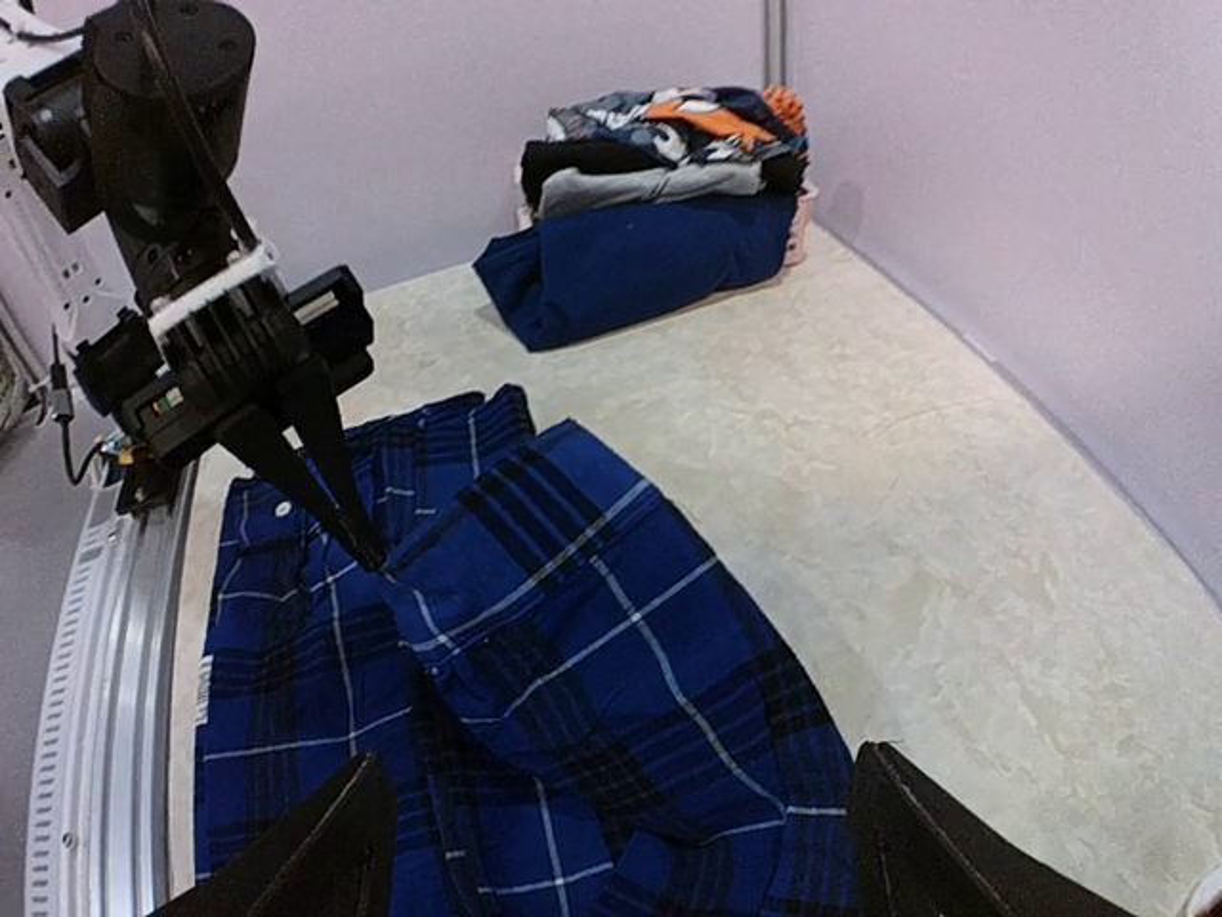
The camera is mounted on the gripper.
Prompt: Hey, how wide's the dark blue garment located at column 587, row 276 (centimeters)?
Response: 10.4 cm

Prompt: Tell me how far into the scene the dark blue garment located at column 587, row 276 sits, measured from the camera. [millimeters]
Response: 557 mm

